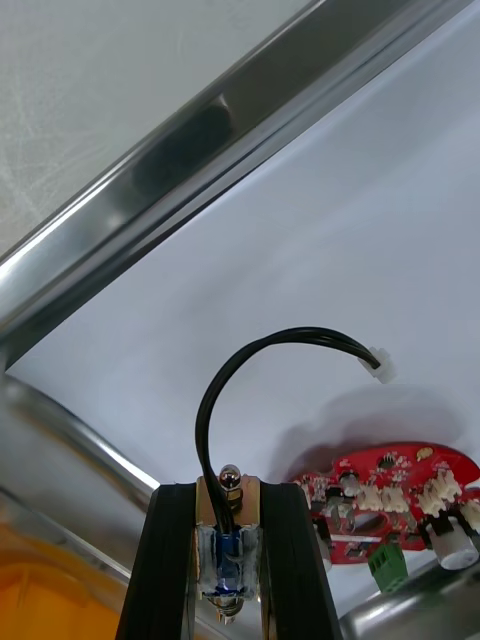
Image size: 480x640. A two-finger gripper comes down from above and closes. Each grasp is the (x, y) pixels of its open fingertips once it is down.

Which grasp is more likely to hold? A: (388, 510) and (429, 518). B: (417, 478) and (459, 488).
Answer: B

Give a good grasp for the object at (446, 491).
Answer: [[407, 479], [464, 492]]

